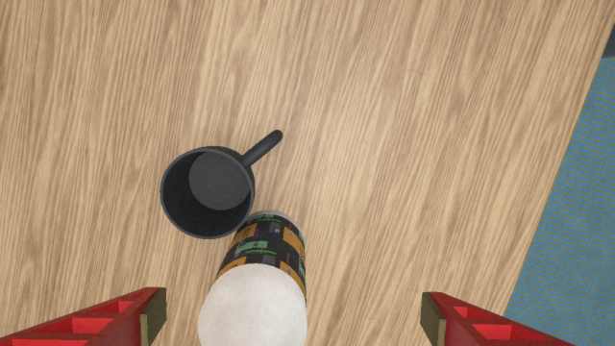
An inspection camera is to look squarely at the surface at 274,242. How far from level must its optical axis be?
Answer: about 0 degrees
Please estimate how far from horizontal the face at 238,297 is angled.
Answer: about 64 degrees
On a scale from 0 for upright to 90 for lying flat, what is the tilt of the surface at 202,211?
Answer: about 9 degrees
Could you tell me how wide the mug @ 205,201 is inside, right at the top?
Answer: about 6.9cm
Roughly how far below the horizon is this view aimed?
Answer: about 79 degrees
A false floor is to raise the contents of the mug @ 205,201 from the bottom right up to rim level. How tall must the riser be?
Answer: about 5.8cm
